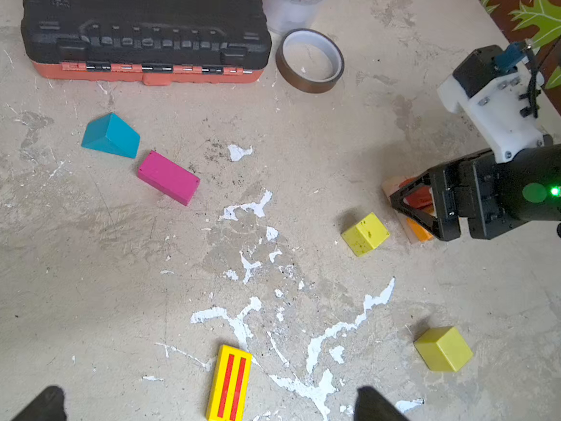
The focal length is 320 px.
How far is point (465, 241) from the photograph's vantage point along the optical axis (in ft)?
1.49

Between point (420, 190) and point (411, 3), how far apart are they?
0.39 meters

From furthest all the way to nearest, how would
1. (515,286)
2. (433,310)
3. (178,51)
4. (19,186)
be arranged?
(515,286), (433,310), (178,51), (19,186)

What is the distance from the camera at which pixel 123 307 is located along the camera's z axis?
27.2 cm

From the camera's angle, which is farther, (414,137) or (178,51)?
(414,137)

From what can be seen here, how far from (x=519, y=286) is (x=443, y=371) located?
0.512ft

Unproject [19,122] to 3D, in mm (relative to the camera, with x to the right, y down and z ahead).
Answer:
(-273, -88, 294)

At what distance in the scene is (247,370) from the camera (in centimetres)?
28.3

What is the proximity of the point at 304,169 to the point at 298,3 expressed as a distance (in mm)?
212

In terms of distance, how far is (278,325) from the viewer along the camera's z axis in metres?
0.32

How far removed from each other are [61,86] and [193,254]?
0.765 feet

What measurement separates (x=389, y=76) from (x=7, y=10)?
512mm

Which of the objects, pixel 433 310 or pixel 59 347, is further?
pixel 433 310

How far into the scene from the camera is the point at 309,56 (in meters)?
0.48

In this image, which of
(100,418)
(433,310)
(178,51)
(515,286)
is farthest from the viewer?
(515,286)

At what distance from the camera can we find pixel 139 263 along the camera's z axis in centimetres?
29.2

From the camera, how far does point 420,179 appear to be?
14.05 inches

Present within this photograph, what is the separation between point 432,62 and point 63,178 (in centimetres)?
55.1

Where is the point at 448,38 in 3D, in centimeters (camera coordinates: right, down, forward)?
(25.8, -25.8, 61.0)

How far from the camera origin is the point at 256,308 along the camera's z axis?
0.32m

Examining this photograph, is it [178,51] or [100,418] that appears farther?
[178,51]

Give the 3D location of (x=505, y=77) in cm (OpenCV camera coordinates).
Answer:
(18.4, -10.5, 33.2)

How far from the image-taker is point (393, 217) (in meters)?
0.43
